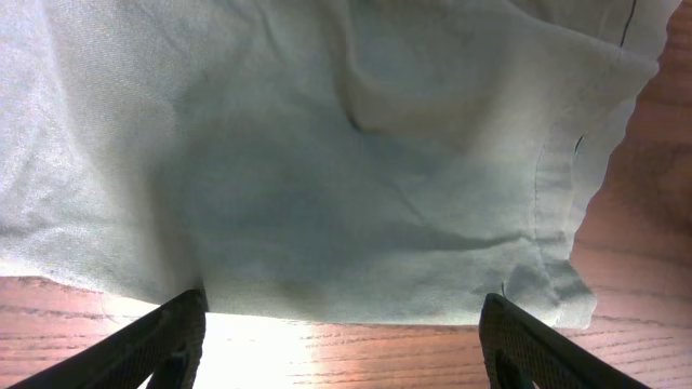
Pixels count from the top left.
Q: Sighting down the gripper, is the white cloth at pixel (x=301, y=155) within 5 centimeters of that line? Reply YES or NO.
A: YES
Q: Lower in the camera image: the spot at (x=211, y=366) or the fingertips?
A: the spot at (x=211, y=366)
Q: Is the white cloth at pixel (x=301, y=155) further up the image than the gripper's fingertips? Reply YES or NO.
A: YES
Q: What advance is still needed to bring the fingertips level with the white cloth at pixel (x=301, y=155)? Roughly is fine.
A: 5 centimeters
